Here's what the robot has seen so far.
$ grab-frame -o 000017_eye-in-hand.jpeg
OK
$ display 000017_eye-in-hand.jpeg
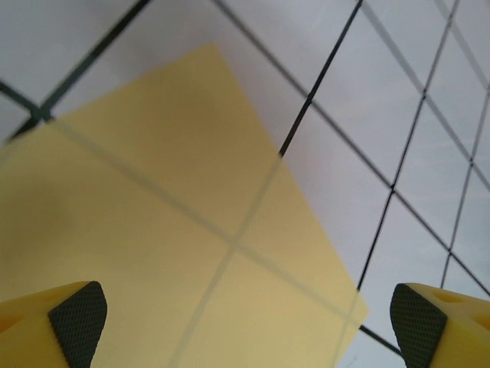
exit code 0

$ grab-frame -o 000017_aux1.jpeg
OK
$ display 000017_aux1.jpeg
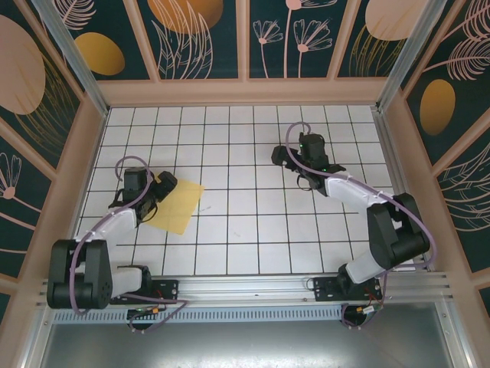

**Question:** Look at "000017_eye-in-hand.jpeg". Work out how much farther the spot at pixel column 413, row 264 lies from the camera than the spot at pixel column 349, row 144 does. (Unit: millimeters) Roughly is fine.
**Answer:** 32 mm

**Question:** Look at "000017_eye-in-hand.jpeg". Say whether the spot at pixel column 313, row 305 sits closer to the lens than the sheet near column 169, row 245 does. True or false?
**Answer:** False

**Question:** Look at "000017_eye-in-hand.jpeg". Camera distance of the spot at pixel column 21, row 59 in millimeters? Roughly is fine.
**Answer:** 110 mm

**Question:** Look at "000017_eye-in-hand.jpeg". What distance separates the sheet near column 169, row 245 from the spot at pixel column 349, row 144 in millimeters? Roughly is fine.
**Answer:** 137 mm

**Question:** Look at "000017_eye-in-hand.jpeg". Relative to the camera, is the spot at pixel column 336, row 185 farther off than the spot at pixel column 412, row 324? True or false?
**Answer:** True

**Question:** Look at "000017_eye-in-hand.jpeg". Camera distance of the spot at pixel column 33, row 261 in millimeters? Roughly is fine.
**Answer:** 108 mm

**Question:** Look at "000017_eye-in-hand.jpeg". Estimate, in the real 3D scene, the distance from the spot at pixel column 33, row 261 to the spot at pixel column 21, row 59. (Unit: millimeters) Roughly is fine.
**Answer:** 74 mm

